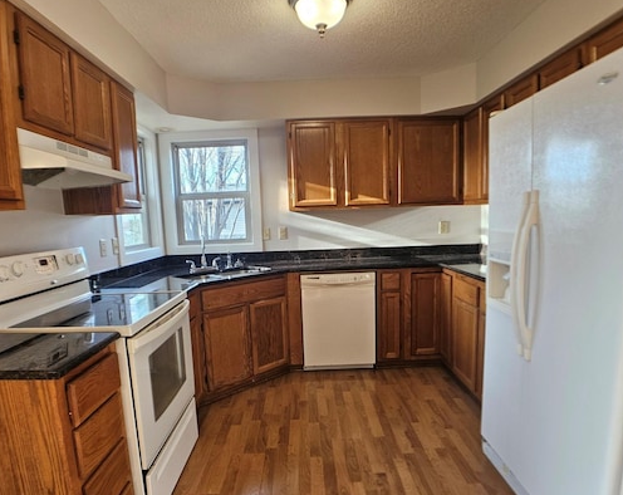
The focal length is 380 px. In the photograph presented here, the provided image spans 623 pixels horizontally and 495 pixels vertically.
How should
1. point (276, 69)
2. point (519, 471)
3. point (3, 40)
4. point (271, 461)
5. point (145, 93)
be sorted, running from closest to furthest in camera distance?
point (3, 40) < point (519, 471) < point (271, 461) < point (145, 93) < point (276, 69)

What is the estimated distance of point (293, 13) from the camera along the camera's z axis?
206cm

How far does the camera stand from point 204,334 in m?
2.56

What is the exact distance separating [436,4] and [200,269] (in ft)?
7.85

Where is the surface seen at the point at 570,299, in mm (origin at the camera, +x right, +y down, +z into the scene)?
(901, 184, 1332)

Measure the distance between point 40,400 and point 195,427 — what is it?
126 cm

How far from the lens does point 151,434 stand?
157 centimetres

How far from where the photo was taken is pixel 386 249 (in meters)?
3.57

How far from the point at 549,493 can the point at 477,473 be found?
1.52ft

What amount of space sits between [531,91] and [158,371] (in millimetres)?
2615

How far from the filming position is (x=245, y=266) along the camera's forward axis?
327cm

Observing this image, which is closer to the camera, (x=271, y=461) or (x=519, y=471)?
(x=519, y=471)

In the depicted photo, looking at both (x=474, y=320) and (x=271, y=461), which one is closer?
(x=271, y=461)

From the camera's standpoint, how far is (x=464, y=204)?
324 centimetres

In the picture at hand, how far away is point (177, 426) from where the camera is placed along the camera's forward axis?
189 centimetres

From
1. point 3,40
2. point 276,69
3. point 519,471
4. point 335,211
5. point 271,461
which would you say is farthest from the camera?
point 335,211

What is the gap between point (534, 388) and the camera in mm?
1553

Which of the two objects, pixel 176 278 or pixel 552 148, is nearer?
pixel 552 148

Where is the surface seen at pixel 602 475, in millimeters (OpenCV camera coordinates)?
(929, 731, 1205)

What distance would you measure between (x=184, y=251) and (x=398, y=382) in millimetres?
2182

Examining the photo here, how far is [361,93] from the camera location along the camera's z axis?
3135mm

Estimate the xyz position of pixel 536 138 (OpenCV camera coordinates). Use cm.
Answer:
(88, -42, 151)

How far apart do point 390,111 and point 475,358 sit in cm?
202
